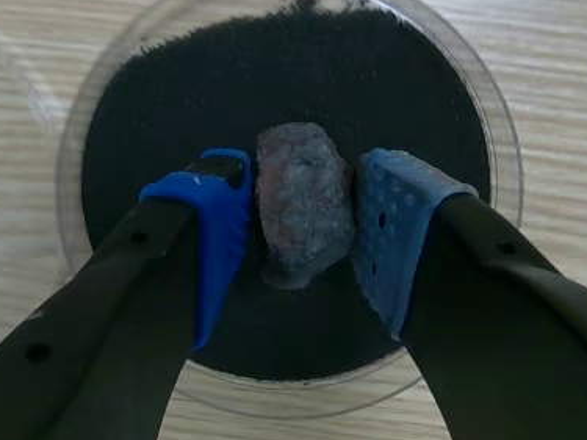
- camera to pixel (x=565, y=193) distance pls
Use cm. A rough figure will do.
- Roughly 14 centimetres
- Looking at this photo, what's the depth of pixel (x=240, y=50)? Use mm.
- Roughly 132 millimetres
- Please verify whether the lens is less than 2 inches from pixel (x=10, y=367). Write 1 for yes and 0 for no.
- 0
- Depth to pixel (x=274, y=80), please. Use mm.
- Roughly 133 millimetres
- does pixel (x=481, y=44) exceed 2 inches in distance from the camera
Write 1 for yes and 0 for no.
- 1
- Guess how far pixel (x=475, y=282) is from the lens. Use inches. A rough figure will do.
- Roughly 4 inches
